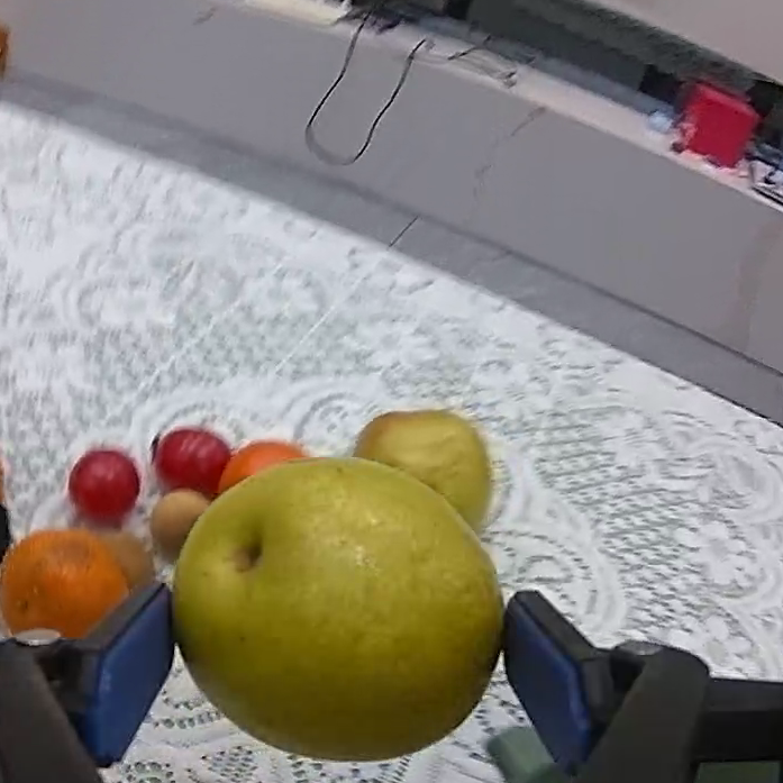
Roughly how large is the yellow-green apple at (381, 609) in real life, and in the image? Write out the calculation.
Real size: about 5.4 cm
Opposite edges: (174, 609), (503, 609)
Size in pixels = 503 - 174 = 329 px
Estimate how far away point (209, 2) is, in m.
1.578
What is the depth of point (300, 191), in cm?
162.2
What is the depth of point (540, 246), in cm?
159.7
